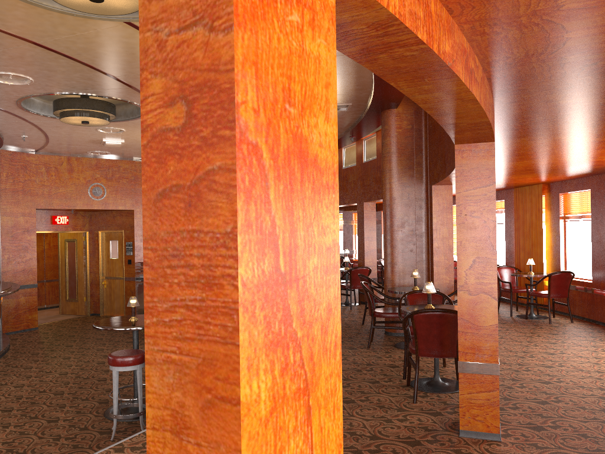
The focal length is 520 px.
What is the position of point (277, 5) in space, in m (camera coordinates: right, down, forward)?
(-0.05, -0.44, 1.02)

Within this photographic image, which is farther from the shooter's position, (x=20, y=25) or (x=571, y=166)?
(x=571, y=166)

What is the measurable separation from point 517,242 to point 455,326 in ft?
21.2

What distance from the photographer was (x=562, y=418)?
4.01 meters

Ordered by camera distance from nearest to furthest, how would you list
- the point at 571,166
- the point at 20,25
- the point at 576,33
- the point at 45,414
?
1. the point at 576,33
2. the point at 20,25
3. the point at 45,414
4. the point at 571,166

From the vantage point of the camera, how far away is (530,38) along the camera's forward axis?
86.7 inches

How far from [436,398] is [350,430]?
42.5 inches

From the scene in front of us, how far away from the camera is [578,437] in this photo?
3628 mm

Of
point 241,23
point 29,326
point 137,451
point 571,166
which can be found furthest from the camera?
point 29,326

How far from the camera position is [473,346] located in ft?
12.0

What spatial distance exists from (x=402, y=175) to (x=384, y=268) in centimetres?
132

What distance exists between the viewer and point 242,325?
36.2 inches

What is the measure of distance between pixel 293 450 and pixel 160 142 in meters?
0.66

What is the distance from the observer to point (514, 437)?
12.0ft

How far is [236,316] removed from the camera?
92 centimetres

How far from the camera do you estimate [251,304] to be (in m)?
0.94

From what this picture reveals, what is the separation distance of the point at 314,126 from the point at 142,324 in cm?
460

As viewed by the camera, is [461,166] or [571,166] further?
[571,166]

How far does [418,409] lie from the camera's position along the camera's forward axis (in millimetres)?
4252

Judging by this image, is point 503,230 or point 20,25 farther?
point 503,230

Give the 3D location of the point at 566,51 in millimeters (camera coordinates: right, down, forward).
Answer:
(1193, -828, 2369)

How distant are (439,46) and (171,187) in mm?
1227

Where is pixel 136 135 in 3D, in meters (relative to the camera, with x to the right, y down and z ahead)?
(-2.88, -1.72, 9.08)
